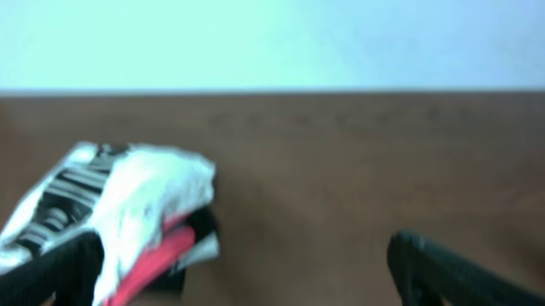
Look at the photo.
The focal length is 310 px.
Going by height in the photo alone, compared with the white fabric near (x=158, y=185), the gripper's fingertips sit lower.
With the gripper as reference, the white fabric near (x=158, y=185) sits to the left.
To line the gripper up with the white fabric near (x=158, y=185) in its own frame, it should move 124 mm left and 175 mm down.
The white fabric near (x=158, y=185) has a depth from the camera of 425 mm.
